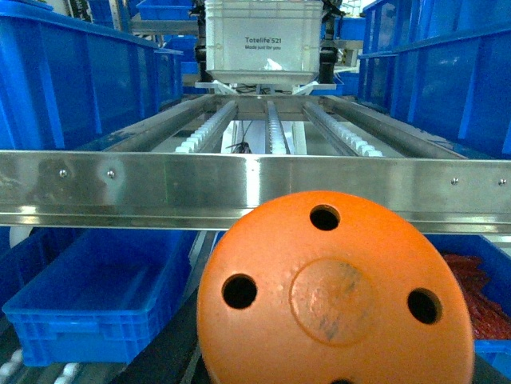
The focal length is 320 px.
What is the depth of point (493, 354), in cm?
66.9
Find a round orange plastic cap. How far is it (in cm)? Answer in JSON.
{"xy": [335, 292], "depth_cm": 6.8}
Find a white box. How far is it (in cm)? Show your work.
Location: (263, 41)
Edge pixels: (206, 42), (319, 42)
Size in the image = 319 − 206 = 113 px
Actual size ≈ 36.0 cm
Depth = focal length × actual size ÷ size in the image = 320 × 36.0 ÷ 113 = 101.9 cm
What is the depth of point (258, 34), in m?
1.008
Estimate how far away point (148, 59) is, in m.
0.725
